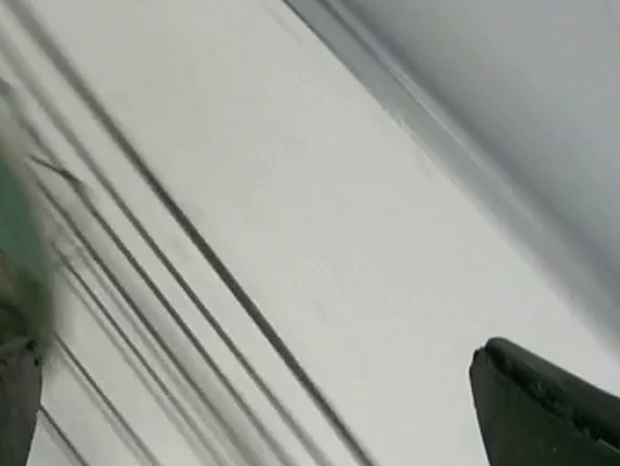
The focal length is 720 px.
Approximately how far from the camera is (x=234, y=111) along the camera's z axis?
500mm

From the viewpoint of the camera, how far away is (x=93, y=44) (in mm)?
466

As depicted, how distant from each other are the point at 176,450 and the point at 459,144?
0.336 metres

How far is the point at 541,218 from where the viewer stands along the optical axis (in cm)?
61.7

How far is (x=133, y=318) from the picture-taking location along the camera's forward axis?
426 millimetres

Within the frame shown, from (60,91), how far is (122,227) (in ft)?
0.316

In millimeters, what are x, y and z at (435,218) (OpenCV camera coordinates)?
(96, -11, 554)

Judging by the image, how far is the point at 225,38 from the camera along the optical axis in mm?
514

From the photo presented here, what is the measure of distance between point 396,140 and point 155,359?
0.836 ft

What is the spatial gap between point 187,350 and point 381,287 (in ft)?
0.499

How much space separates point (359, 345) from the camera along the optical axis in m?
0.491

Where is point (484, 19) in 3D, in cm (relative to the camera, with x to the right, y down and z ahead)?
(13.4, -16.4, 55.8)

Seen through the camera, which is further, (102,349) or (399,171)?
(399,171)

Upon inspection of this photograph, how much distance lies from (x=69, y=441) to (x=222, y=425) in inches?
3.61

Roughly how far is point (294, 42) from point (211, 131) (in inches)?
4.23

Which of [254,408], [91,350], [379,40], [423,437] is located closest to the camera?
[91,350]

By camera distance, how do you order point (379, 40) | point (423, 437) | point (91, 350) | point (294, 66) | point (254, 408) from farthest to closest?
point (379, 40) > point (294, 66) > point (423, 437) > point (254, 408) > point (91, 350)

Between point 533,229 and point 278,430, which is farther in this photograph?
point 533,229

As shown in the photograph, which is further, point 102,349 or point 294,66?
point 294,66

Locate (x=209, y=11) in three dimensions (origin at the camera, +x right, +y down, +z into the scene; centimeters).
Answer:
(-7.3, -16.0, 51.5)

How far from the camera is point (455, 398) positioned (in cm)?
51.5

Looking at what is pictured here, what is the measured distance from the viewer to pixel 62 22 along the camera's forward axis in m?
0.460

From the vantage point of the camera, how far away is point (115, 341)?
1.369ft
